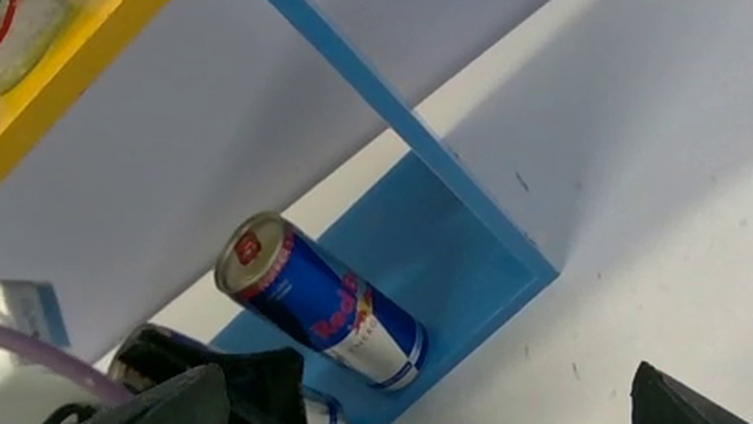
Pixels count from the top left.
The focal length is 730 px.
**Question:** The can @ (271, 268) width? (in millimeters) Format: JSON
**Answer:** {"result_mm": 49}

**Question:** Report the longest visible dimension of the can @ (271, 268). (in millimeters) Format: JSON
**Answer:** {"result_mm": 138}

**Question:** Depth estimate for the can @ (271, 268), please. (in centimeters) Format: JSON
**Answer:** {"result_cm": 37.0}

